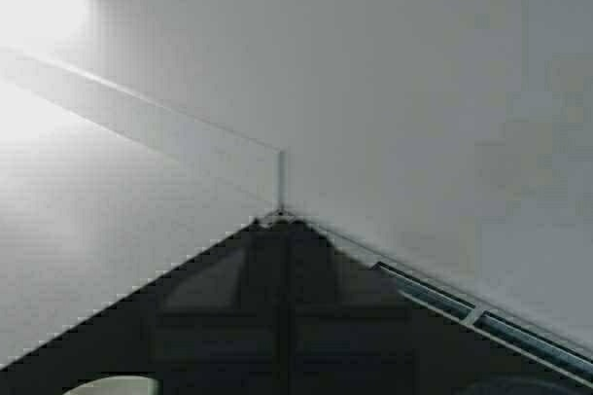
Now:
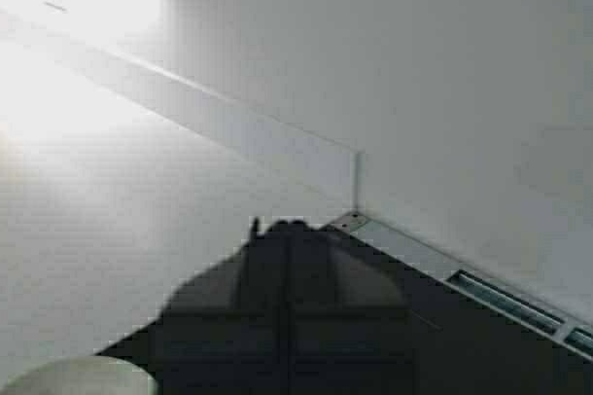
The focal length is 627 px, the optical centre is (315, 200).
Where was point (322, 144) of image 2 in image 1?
[247, 145]
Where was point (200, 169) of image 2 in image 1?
[130, 174]
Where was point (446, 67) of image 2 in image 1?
[356, 67]
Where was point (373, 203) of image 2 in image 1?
[298, 201]
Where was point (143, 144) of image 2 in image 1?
[73, 150]
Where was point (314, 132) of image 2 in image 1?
[239, 134]
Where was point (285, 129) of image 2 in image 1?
[211, 132]
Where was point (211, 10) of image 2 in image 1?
[135, 16]
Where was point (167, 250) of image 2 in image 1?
[94, 254]
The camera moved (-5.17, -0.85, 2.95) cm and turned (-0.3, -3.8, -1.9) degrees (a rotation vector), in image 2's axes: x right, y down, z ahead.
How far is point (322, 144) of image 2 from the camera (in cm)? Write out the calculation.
Match in image 1: (247, 145)
Lens distortion: small
With the camera's turn undone = (247, 145) rotated by (0.3, 3.8, 1.9) degrees = (291, 140)
Parallax in x = 291 − 322 = -31 px
Pixels from centre = 291 − 315 = -24 px
Depth = (focal length × move right − pixels from centre × move ahead) ÷ parallax = (627 × (-5.17) − (-24) × 2.95) ÷ (-31) = (-3241.59 − (-70.8)) ÷ (-31) = -3170.79 ÷ (-31) = 102.3 cm
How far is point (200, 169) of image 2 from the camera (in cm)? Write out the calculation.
Match in image 1: (130, 174)
Lens distortion: small
With the camera's turn undone = (130, 174) rotated by (0.3, 3.8, 1.9) degrees = (175, 166)
Parallax in x = 175 − 200 = -25 px
Pixels from centre = 175 − 315 = -140 px
Depth = (focal length × move right − pixels from centre × move ahead) ÷ parallax = (627 × (-5.17) − (-140) × 2.95) ÷ (-25) = (-3241.59 − (-413)) ÷ (-25) = -2828.59 ÷ (-25) = 113.1 cm
